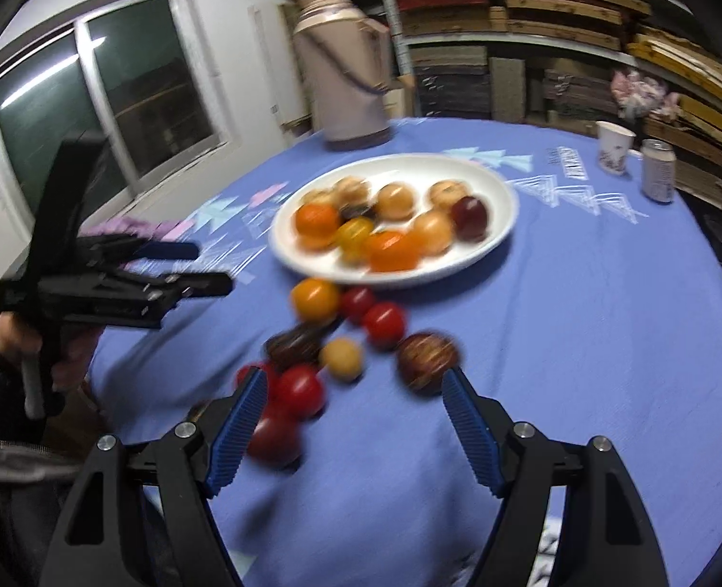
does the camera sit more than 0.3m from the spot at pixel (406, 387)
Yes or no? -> no
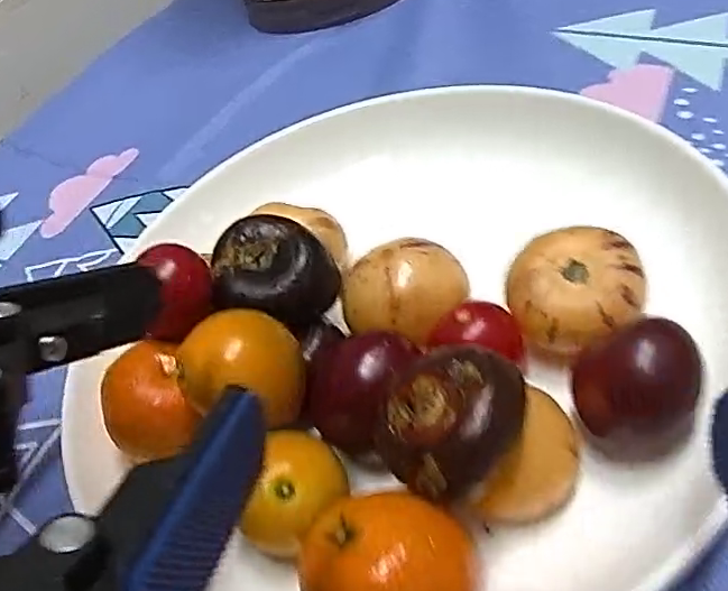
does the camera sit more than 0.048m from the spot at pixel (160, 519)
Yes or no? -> yes
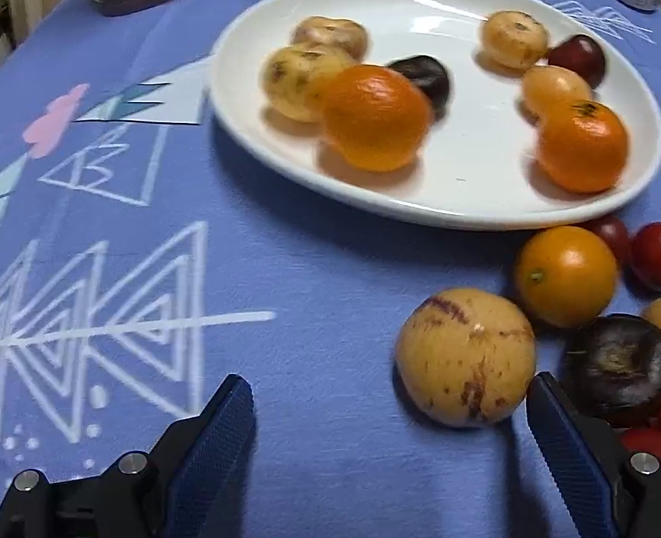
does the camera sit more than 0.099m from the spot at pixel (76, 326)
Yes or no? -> yes
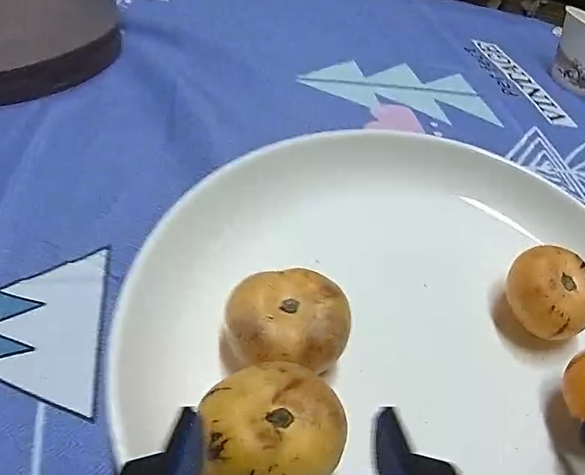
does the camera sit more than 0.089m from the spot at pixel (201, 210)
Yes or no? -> yes
